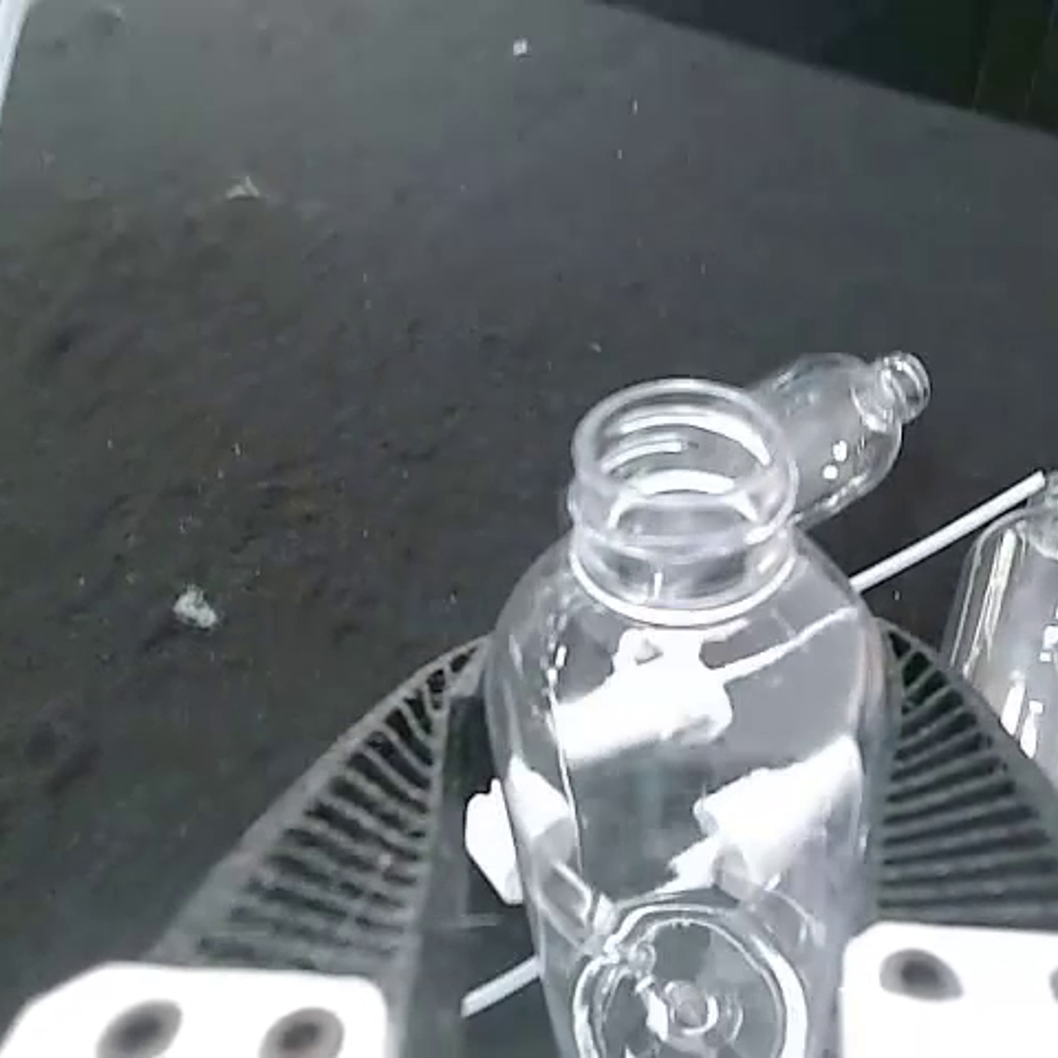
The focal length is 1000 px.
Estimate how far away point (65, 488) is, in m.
0.297
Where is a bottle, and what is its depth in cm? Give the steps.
Pixel: (686, 671)
Opposite edges: (490, 718), (882, 718)
Size in the image = 882 - 490 = 392 px
Physical size ~ 4.3 cm
Depth = focal length * physical size / size in the image = 1000 * 4.3 / 392 = 11.0 cm
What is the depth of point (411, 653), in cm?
25.9
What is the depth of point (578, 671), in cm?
10.5
